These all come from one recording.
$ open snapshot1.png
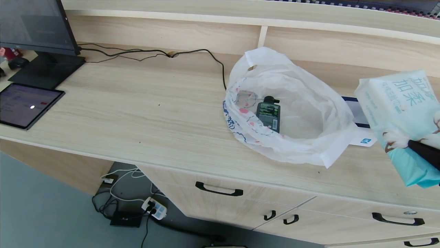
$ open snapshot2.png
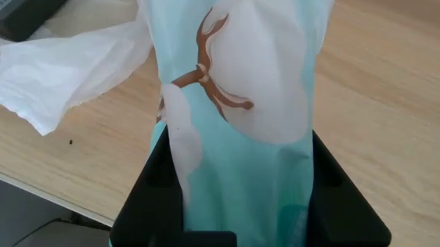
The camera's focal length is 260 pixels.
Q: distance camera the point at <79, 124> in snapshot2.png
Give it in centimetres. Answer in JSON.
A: {"result_cm": 25.2}
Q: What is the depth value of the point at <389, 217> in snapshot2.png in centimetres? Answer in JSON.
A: {"result_cm": 27.0}
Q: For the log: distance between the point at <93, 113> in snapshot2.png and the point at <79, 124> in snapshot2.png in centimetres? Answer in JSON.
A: {"result_cm": 1.6}
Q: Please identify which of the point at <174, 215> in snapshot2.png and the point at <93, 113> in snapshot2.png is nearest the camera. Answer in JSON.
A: {"result": "point at <174, 215> in snapshot2.png"}
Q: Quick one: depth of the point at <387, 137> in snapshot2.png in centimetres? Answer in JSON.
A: {"result_cm": 30.3}
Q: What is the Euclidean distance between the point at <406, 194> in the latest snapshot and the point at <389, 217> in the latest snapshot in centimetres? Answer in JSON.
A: {"result_cm": 3.5}
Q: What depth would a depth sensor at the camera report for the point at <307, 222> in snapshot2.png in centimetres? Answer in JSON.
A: {"result_cm": 7.9}
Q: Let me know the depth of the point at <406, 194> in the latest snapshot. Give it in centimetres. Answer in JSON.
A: {"result_cm": 28.1}
